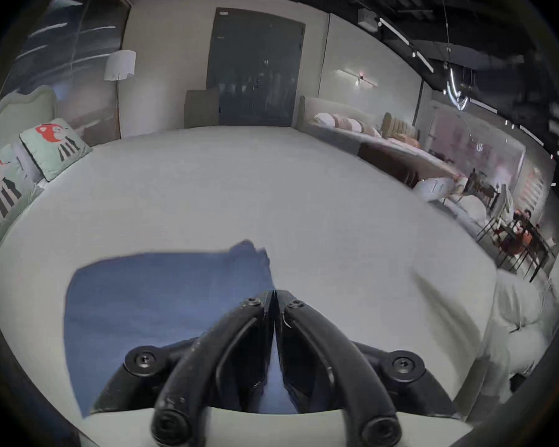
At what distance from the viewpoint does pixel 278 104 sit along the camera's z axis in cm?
245.6

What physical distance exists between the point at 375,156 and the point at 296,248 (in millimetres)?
1709

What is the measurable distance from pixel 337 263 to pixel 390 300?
8.5cm

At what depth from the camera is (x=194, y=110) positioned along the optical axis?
4.621 feet

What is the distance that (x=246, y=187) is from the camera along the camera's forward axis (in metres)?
0.345

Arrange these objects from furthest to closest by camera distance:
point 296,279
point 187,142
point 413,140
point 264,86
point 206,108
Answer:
point 413,140, point 264,86, point 206,108, point 187,142, point 296,279

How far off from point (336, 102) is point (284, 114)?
0.984 meters

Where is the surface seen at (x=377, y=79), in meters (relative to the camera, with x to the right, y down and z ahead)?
(2.151, -3.112, 2.581)

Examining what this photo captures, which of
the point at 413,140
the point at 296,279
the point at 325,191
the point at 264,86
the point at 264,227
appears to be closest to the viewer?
the point at 296,279

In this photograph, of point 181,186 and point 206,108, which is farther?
point 206,108

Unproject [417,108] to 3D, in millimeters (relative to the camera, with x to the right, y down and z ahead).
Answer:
(4100, -3378, 3402)

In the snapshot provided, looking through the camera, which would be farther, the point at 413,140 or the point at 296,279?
the point at 413,140

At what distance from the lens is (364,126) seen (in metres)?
2.636

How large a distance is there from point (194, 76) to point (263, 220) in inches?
107.49

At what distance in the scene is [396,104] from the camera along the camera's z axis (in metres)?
3.115

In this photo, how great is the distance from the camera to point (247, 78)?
2006 mm

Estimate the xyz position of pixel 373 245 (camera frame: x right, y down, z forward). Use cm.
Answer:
(15.0, 3.5, 25.6)

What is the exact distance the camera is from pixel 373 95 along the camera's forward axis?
2795mm

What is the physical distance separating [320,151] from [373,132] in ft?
9.612

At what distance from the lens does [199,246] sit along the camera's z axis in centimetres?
20.7

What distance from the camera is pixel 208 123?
59.97 inches

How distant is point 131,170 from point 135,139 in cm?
67.2

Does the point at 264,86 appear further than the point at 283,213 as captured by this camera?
Yes
